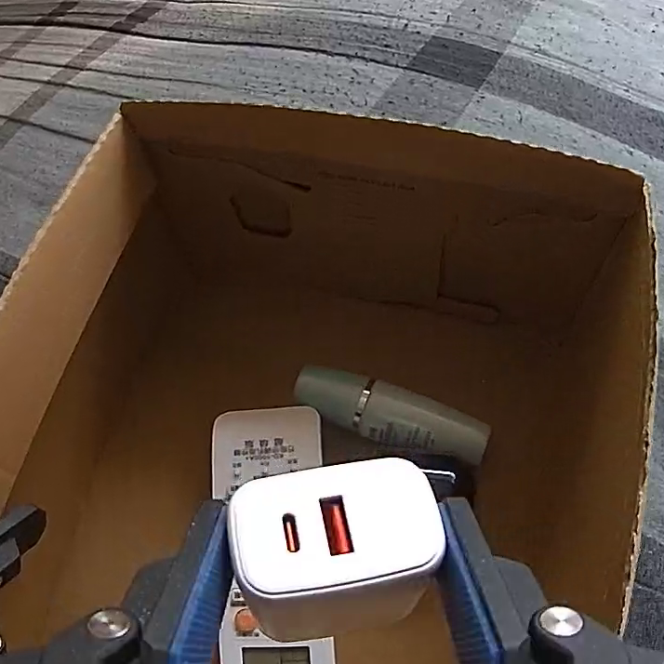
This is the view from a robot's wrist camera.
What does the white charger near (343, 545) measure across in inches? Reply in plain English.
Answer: It's about 1.7 inches across.
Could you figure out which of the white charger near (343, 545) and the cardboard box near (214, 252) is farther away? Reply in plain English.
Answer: the cardboard box
